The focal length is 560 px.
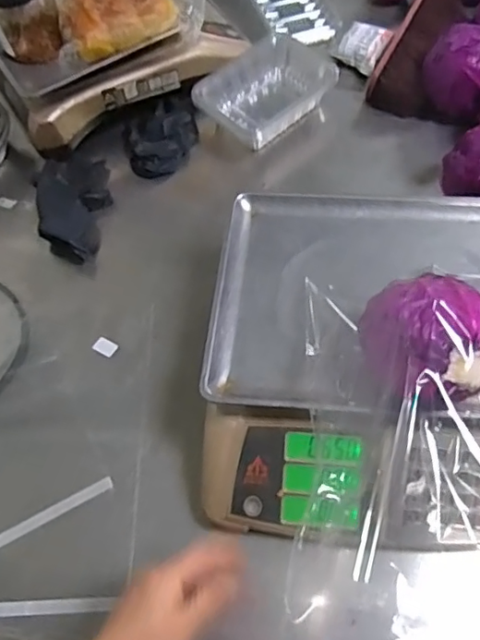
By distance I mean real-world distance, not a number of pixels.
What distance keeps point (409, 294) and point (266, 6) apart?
68.6 centimetres

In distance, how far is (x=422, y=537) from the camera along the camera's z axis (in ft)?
1.619

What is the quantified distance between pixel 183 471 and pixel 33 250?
14.46 inches

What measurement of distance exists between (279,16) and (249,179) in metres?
0.321

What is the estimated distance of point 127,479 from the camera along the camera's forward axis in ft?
1.912

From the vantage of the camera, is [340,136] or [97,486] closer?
[97,486]

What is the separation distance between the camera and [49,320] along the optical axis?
0.685 metres

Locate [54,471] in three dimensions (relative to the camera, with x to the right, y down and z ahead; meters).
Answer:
(-0.189, 0.156, 0.595)

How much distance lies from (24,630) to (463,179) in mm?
635

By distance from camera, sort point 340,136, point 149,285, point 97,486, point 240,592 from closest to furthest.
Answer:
point 240,592, point 97,486, point 149,285, point 340,136

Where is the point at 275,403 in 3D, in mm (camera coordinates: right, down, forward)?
(32, 73, 489)

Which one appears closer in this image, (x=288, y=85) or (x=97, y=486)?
(x=97, y=486)

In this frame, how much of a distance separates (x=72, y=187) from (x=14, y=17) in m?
0.218

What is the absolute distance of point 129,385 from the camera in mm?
629

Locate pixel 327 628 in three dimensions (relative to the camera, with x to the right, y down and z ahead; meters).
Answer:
(0.080, 0.282, 0.500)

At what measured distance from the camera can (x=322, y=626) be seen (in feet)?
1.645

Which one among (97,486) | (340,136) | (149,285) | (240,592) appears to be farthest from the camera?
(340,136)

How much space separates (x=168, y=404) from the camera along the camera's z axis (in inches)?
23.90

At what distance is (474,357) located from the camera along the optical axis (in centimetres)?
39.7

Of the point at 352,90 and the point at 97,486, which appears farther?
the point at 352,90

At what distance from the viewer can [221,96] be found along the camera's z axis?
2.631 feet

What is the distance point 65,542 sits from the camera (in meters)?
0.561

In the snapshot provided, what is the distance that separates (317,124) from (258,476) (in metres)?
0.542
